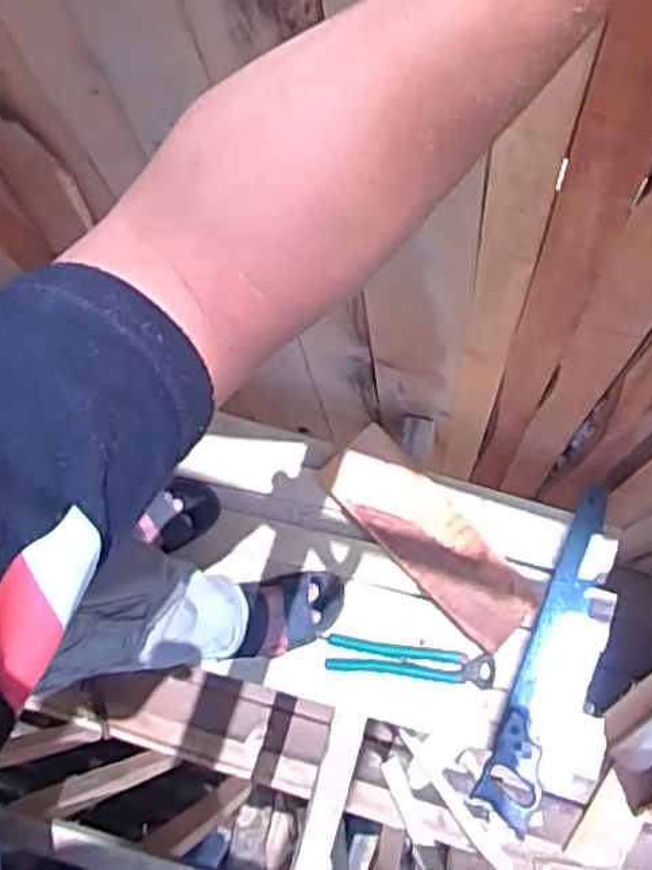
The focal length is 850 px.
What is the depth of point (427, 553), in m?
1.27
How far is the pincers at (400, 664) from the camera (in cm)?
125.9
